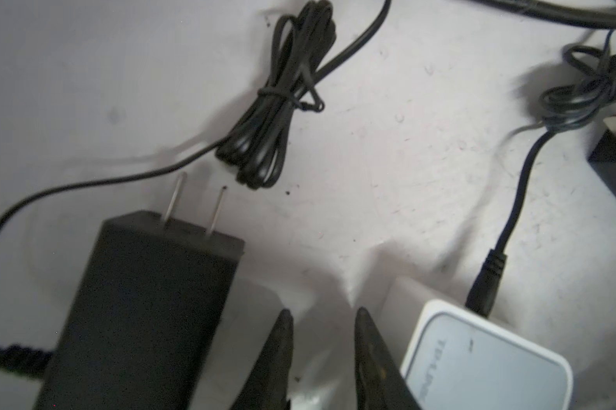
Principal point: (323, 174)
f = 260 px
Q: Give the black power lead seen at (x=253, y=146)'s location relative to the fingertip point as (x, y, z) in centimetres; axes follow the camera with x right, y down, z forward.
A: (-2.1, -5.8, -1.2)
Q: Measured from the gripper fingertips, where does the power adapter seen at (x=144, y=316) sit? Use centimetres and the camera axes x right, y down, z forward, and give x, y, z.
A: (-4.3, -1.8, -3.0)
